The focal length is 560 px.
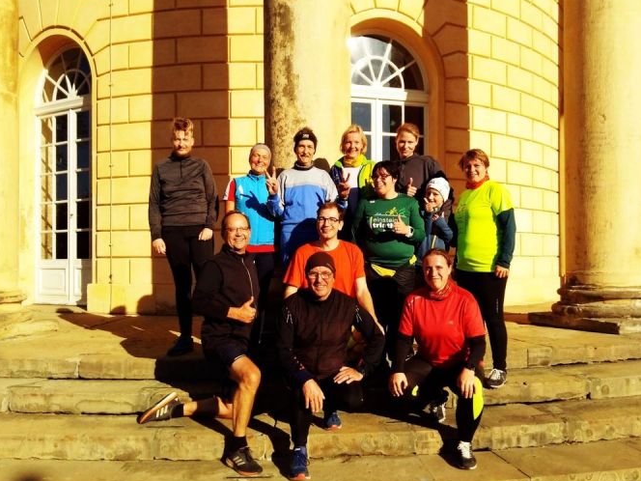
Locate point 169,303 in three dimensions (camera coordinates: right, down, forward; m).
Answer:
(-2.19, 0.92, 8.12)

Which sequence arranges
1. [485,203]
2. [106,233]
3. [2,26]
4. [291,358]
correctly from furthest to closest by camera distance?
[106,233]
[2,26]
[485,203]
[291,358]

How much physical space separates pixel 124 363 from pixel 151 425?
82 centimetres

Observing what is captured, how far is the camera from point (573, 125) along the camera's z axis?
6.24 metres

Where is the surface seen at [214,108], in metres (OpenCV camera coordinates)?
(-1.54, -1.91, 8.17)

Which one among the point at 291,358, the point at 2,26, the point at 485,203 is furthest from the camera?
the point at 2,26

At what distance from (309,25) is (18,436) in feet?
12.8

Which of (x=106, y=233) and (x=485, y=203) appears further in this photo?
(x=106, y=233)

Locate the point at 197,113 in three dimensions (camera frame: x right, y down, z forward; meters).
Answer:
(-1.79, -1.85, 8.20)

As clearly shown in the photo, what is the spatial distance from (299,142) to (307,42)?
1.27m

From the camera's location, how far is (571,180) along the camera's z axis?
246 inches

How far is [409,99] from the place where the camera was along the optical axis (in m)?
9.07

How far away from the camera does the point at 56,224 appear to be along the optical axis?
9.32m

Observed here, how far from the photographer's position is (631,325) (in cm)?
564

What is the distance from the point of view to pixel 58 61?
9.36 meters

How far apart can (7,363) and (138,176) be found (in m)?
4.42

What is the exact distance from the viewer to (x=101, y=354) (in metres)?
4.44

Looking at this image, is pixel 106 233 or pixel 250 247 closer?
pixel 250 247

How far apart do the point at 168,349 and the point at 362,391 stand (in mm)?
1994

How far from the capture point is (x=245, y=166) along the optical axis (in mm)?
8139

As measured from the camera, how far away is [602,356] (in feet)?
15.7

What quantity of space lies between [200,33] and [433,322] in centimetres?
642

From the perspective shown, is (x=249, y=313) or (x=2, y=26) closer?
(x=249, y=313)
